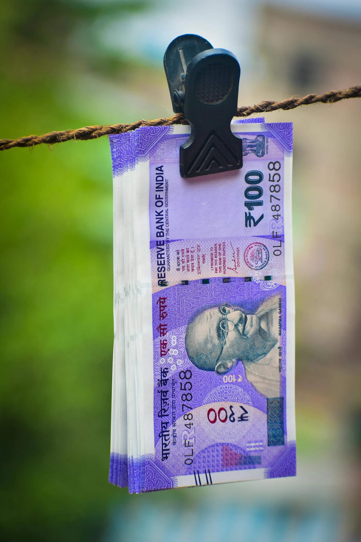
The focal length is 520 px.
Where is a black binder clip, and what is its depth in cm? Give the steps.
Position in the image: (205, 103)
Edges: (193, 34), (215, 172)
Apparent size = √((215 − 193)² + (172 − 34)²) = 140 px
Actual size ≈ 5.2 cm
Distance from the camera = focal length × actual size ÷ apparent size = 520 × 5.2 ÷ 140 = 19.3 cm
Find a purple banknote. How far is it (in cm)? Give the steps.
Position in the image: (204, 311)
Edges: (188, 127), (201, 484)
Apparent size = √((201 − 188)² + (484 − 127)²) = 357 px
Actual size ≈ 14.6 cm
Distance from the camera = focal length × actual size ÷ apparent size = 520 × 14.6 ÷ 357 = 21.3 cm
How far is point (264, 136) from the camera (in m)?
0.204
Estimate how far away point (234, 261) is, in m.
0.211
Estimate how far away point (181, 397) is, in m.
0.214
